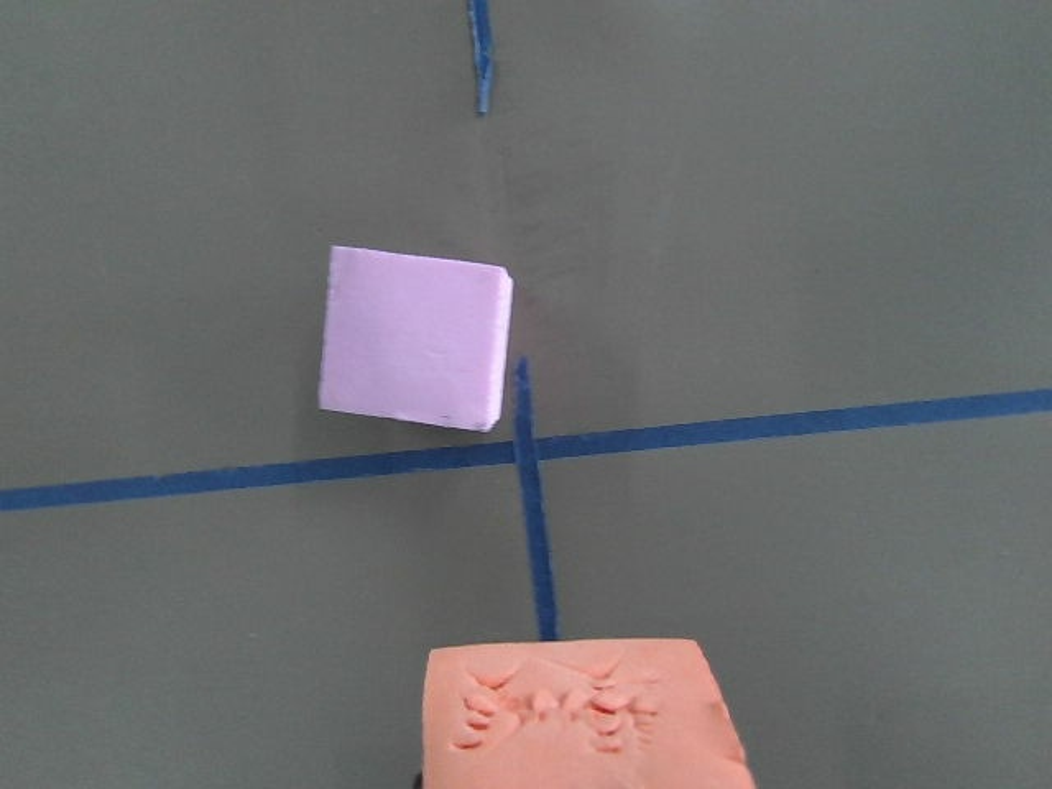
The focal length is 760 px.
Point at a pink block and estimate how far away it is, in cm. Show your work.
Pixel: (415, 352)
Endpoints: (325, 328), (505, 350)
Size in pixels = √((505 − 325)² + (350 − 328)²) = 181 px
Actual size ≈ 6.6 cm
Distance = focal length × actual size / size in pixels = 760 × 6.6 / 181 = 27.7 cm
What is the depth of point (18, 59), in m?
0.331
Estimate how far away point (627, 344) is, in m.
0.331
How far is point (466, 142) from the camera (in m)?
0.327
